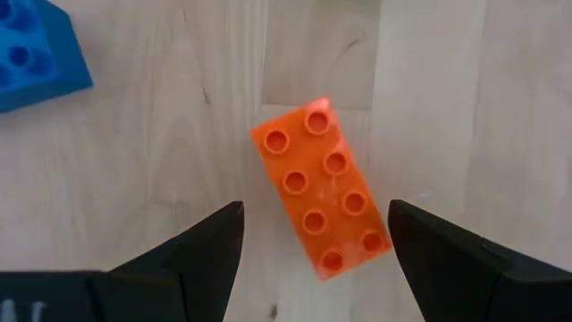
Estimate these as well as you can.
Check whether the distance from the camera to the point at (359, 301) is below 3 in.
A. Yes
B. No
B. No
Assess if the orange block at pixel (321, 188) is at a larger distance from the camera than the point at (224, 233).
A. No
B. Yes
B. Yes
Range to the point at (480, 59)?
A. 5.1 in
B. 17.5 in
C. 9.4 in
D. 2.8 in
A. 5.1 in
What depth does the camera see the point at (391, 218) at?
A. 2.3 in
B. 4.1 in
B. 4.1 in
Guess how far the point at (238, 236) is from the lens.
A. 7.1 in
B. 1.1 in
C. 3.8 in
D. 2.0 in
C. 3.8 in
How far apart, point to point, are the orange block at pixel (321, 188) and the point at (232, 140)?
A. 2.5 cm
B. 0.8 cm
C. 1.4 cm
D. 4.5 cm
D. 4.5 cm
